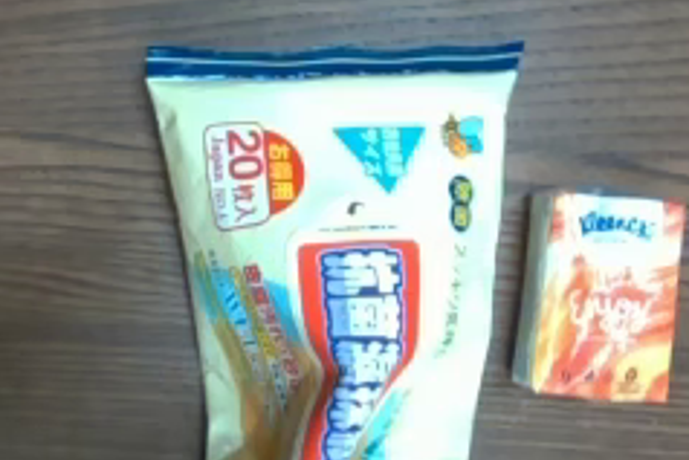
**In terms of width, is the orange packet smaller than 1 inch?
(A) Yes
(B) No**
(B)

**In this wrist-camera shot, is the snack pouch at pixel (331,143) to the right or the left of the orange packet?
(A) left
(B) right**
(A)

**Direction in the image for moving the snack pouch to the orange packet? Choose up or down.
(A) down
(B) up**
(A)

